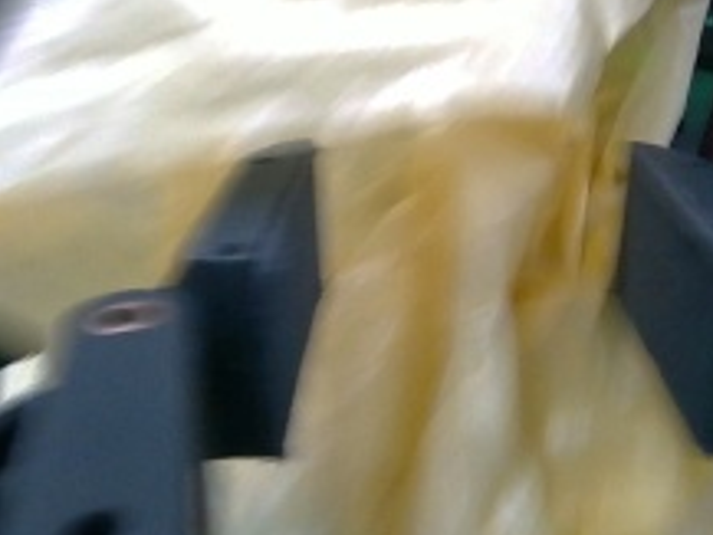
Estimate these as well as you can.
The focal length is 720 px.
In this image, the depth of point (x=438, y=41) is roughly 113mm.
Point (x=198, y=303) lies at roughly 84mm from the camera.
The vector from the bag at pixel (x=441, y=283) to point (x=386, y=369) has a length of 16mm.
The camera is separated from point (x=645, y=165) by 100mm.
The bag at pixel (x=441, y=283) sits 110mm from the camera.
Seen from the camera, of point (x=642, y=221) and point (x=133, y=329) the further one is point (x=642, y=221).
